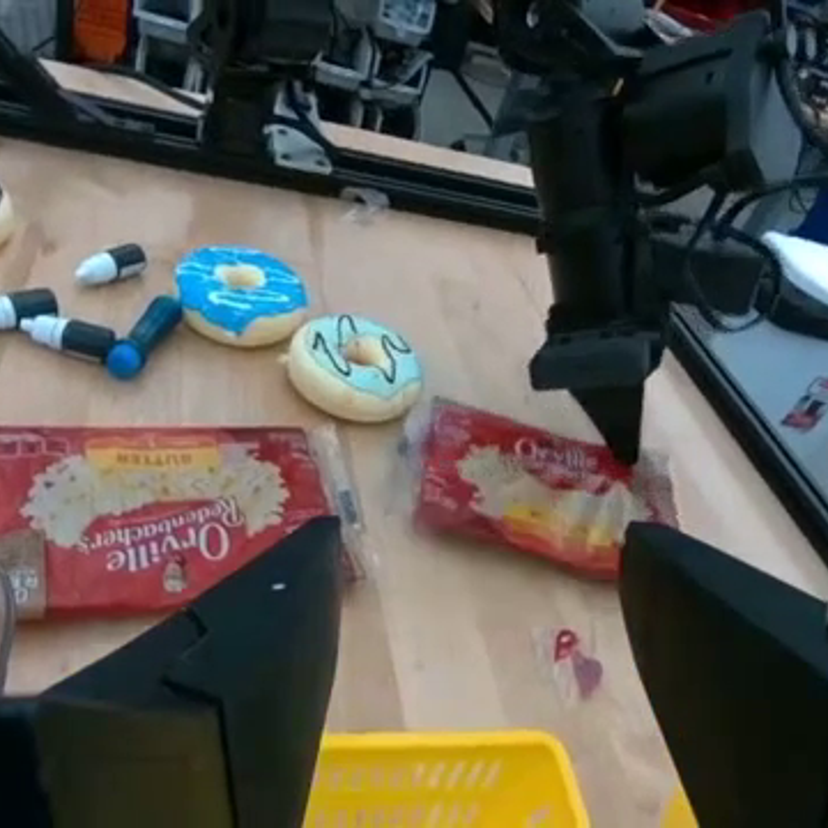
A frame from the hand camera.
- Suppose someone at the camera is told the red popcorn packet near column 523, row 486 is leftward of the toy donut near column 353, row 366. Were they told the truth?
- no
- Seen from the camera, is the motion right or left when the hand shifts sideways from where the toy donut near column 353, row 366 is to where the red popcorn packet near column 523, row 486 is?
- right
